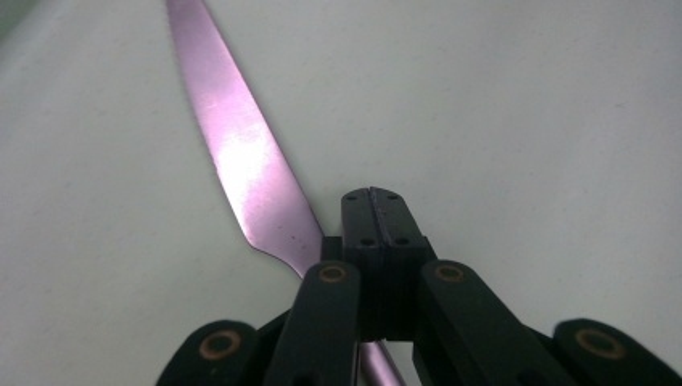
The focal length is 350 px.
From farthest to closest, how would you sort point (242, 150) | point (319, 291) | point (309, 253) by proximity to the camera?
point (242, 150) > point (309, 253) > point (319, 291)

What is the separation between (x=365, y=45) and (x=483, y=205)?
0.074 m

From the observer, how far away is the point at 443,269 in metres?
0.074

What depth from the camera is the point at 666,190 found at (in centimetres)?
14.5

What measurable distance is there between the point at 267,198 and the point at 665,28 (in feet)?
0.626

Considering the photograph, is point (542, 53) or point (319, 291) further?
point (542, 53)

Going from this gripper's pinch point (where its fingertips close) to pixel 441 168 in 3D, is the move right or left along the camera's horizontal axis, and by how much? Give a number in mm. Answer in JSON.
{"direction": "right", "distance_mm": 28}

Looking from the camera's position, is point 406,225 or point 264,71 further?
point 264,71

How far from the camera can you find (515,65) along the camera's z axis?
14.1 cm

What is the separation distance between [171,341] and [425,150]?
107mm

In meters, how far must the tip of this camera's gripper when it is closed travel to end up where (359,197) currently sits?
0.009

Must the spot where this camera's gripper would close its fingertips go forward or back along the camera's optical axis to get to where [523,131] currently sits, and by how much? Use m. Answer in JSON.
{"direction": "forward", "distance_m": 0.024}

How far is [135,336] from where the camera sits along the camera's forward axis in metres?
0.106

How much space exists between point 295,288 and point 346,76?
77mm

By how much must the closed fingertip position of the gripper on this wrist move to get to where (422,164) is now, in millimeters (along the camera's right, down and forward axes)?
(20, -18, 16)

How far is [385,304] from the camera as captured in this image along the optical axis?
8.0cm

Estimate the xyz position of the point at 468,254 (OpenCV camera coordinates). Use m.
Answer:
(0.047, 0.022, 0.127)

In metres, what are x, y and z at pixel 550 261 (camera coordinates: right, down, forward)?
(0.080, 0.026, 0.132)

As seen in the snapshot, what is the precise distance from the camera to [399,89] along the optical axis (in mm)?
131

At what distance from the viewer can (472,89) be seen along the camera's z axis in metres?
0.136

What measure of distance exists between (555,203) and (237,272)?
0.122 metres

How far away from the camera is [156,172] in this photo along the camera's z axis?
113 millimetres

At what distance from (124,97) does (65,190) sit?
1.36 inches

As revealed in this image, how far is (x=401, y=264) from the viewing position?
3.07 inches

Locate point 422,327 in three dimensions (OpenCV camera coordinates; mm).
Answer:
(17, 29, 75)

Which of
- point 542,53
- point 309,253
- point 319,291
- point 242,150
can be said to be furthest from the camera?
point 542,53

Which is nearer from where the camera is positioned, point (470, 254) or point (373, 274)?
point (373, 274)
